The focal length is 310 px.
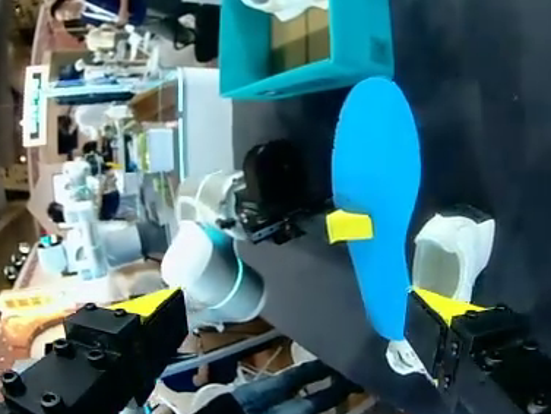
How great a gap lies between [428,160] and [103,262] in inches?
67.07

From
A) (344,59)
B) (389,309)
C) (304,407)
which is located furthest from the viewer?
(304,407)

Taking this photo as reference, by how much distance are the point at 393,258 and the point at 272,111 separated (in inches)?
22.27

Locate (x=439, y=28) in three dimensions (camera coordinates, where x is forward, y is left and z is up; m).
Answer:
(0.346, -0.236, 0.257)

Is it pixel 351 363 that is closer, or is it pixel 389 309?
pixel 389 309

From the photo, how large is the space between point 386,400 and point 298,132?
0.625 meters

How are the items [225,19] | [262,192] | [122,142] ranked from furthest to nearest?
1. [122,142]
2. [225,19]
3. [262,192]

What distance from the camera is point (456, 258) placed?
31.8 centimetres

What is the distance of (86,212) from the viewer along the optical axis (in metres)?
1.345

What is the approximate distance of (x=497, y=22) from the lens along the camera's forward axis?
269mm

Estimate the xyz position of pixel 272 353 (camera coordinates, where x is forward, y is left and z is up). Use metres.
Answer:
(2.435, 0.040, -1.257)

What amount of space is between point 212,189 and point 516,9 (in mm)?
491

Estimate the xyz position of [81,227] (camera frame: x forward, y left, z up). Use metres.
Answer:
(1.338, 0.987, -0.123)

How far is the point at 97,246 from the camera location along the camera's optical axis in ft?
4.769

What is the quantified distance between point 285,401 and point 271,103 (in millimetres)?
1420

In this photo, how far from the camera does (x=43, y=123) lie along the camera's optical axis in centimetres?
484.4

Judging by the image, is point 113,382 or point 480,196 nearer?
point 113,382

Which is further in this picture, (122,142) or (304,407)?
(122,142)

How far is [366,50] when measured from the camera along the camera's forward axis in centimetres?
38.5

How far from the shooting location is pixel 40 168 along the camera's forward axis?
16.546ft

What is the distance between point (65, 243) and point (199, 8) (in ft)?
6.112

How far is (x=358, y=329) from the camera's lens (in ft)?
1.931

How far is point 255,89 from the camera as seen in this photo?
56.1 centimetres
